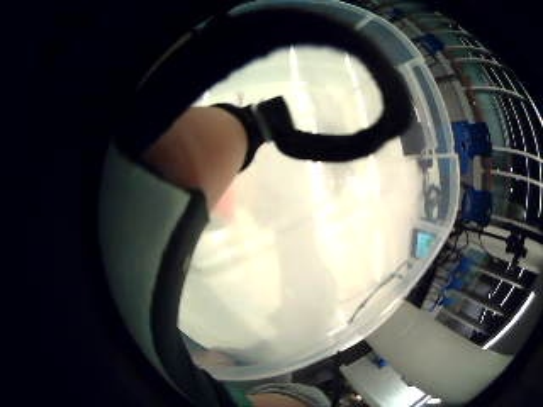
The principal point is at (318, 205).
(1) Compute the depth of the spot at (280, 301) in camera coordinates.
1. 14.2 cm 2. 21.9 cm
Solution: 2.
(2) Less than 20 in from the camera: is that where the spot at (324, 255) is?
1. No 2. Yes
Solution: 2.
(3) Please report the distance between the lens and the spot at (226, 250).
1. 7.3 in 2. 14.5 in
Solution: 1.
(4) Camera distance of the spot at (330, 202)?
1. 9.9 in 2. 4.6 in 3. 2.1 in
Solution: 1.
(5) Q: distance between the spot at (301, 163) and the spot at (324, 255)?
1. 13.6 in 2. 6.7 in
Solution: 2.
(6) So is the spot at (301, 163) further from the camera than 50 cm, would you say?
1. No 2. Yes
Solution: 1.
